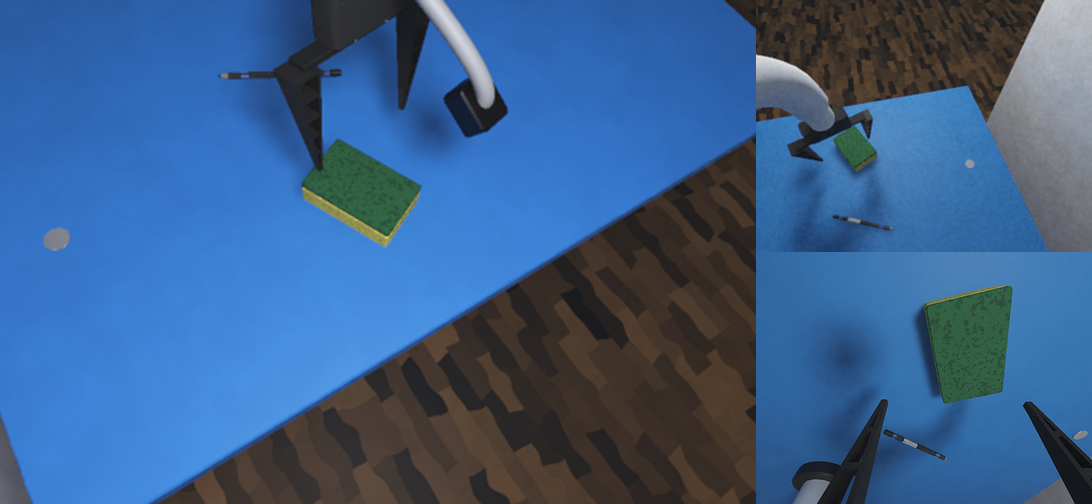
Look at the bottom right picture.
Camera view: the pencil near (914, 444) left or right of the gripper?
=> left
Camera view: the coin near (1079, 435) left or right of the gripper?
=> right
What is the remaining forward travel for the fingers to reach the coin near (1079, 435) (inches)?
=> 2.3
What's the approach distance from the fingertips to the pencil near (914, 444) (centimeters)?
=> 3.2
